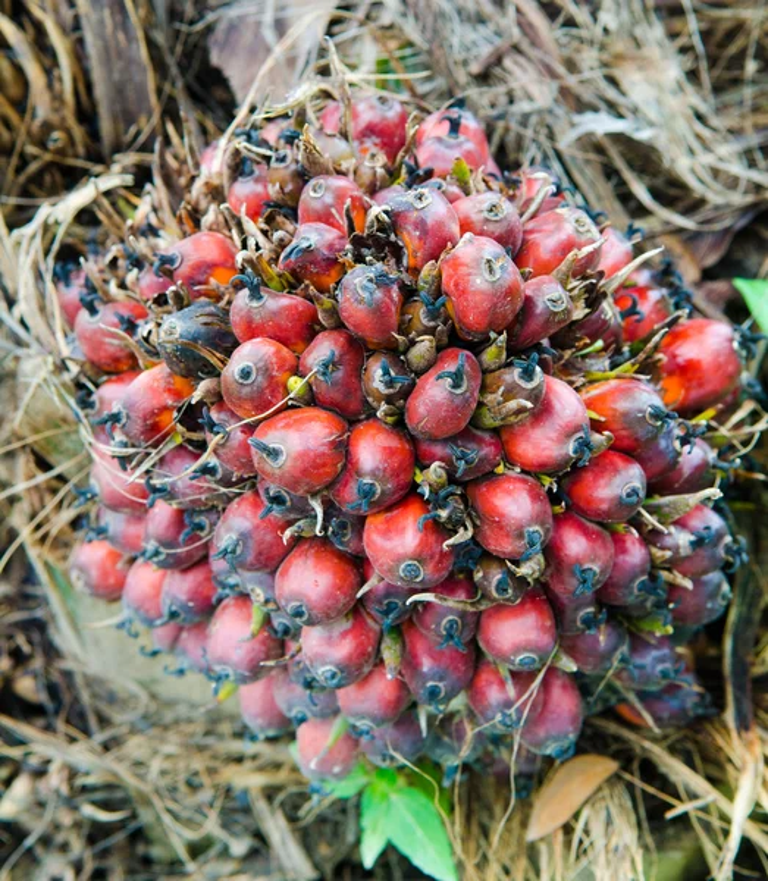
Comparing how far the red palm fruit at (x=480, y=287) and the green leaf at (x=373, y=824) are from the camera, the nearer is the red palm fruit.
Behind the palm fruit bunch at (x=404, y=442), at a greater camera distance, sits the dried leaf at (x=567, y=793), by 0.115 m.
The spot at pixel (x=319, y=604) is at a depth of 0.460 m.
A string stretched from the red palm fruit at (x=480, y=287) to the palm fruit bunch at (x=404, y=442) would measure 0.063 m.
From the look of it, the spot at pixel (x=77, y=699) is 0.698 m from the camera.
The depth of the spot at pixel (x=50, y=190) is 0.658 m.
